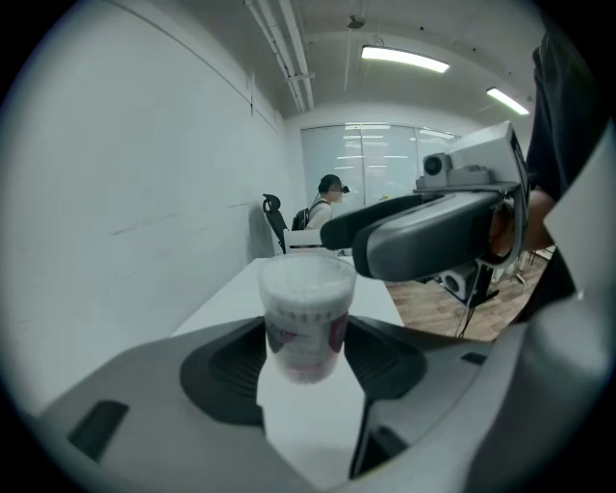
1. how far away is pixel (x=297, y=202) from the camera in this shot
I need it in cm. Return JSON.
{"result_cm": 266.6}
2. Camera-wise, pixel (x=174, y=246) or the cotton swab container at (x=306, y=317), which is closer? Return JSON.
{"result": "cotton swab container at (x=306, y=317)"}
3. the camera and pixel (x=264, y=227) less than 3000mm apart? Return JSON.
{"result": true}
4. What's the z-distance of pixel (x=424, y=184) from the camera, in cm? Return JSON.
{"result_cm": 10.7}
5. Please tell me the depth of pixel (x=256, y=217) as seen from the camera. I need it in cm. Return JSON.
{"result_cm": 134.0}
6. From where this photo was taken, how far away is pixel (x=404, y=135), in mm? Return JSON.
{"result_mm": 2058}
